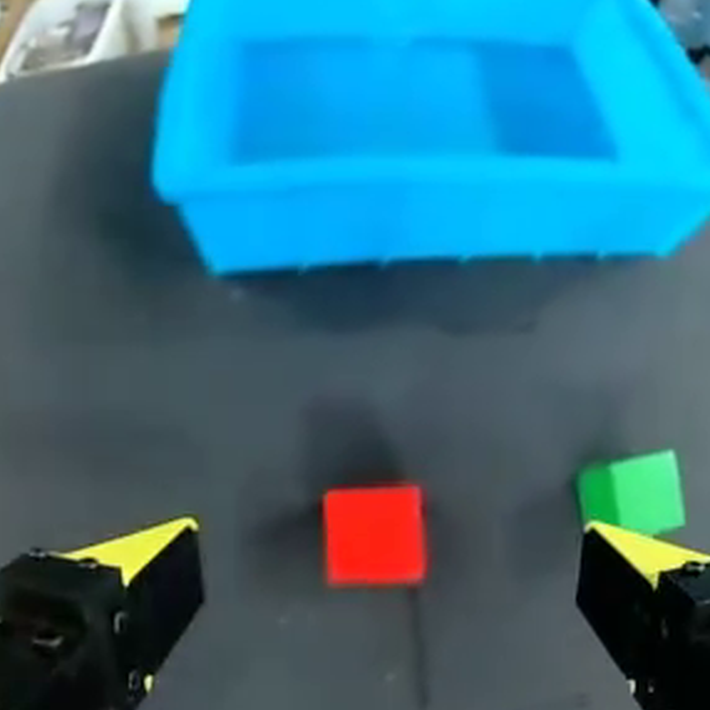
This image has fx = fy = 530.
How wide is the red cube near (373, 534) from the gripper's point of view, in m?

approx. 0.032 m

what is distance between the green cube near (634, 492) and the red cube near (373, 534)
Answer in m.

approx. 0.095 m

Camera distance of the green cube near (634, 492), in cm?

approx. 17.0 cm

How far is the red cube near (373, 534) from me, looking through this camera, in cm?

approx. 15.7 cm

